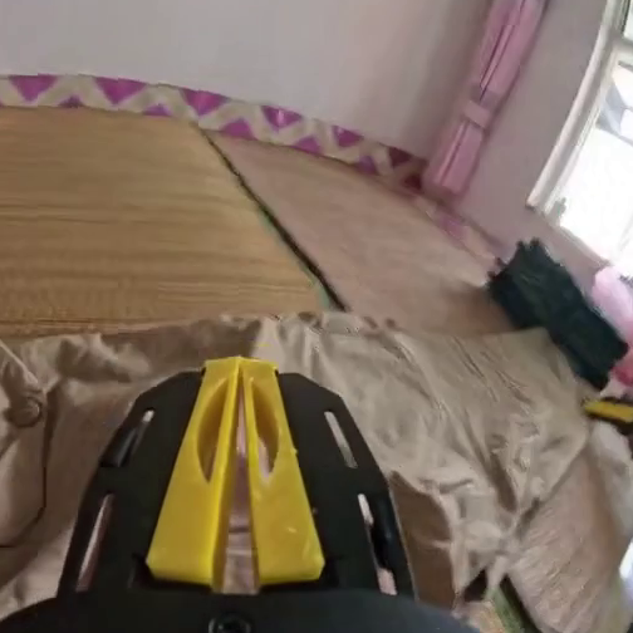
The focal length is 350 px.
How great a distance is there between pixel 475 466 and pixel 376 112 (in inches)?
101.37

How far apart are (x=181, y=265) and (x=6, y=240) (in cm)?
32.3

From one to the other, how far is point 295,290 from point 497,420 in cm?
46.6

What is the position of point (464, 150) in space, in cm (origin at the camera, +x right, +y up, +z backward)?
(114.3, 124.5, -246.7)

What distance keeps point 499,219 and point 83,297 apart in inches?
106.63

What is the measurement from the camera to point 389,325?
27.82 inches

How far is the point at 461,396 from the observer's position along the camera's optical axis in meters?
0.644

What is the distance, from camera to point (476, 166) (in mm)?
2556

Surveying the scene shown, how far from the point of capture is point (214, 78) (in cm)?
179.7

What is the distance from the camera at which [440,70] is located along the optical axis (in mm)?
2377

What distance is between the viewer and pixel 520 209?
2.315m

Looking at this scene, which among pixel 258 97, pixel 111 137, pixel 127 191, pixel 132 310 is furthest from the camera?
pixel 258 97

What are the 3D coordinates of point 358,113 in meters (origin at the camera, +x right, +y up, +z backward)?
(0.352, 1.447, -2.368)

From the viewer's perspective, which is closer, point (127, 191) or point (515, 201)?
point (127, 191)

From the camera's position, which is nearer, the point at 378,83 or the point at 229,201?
the point at 229,201

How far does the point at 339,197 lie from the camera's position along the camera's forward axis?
1489mm

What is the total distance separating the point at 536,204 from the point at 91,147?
2.625 m

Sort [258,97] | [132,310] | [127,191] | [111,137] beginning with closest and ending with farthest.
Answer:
1. [132,310]
2. [127,191]
3. [111,137]
4. [258,97]

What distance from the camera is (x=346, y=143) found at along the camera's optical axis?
8.123ft

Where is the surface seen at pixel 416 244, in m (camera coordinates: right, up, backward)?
(0.388, 0.278, -1.356)

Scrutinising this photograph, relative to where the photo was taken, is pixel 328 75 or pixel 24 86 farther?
pixel 328 75

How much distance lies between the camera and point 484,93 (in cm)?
222.6

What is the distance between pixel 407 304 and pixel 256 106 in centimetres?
182.6
